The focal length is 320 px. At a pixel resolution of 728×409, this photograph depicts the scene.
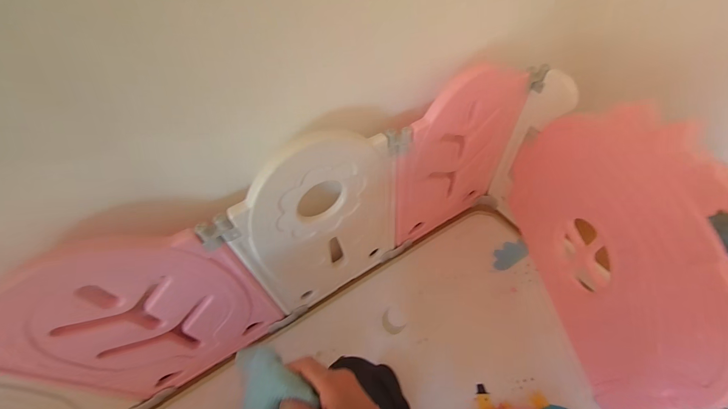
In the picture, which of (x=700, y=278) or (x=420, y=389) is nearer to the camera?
(x=700, y=278)

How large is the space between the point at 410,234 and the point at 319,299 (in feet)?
1.15

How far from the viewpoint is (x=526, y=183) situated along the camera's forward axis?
917mm

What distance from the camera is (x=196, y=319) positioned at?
71.7 centimetres

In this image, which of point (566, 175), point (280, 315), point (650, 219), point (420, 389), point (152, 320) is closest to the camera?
point (650, 219)

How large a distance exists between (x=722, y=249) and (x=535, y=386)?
21.60 inches

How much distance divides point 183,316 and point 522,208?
0.94m

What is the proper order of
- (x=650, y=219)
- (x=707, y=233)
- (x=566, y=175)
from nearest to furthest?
(x=707, y=233) → (x=650, y=219) → (x=566, y=175)

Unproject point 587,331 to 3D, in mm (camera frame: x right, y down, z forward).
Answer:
(541, 308, 770)

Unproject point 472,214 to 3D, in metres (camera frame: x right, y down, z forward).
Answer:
(0.388, 0.034, 1.135)

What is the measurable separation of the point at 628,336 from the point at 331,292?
72.1 cm

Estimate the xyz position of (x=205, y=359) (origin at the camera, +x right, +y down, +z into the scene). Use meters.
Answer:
(-0.420, 0.410, 0.842)

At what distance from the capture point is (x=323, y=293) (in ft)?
3.15

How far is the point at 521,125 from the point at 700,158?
18.21 inches

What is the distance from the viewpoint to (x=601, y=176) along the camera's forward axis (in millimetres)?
635

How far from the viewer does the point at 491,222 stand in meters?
1.10

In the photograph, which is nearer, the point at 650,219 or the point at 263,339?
the point at 650,219

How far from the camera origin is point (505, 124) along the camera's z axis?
862 mm

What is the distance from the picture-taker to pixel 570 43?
757mm

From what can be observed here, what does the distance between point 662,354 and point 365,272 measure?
2.347ft

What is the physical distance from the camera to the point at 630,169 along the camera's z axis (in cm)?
55.9

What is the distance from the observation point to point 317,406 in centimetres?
32.3
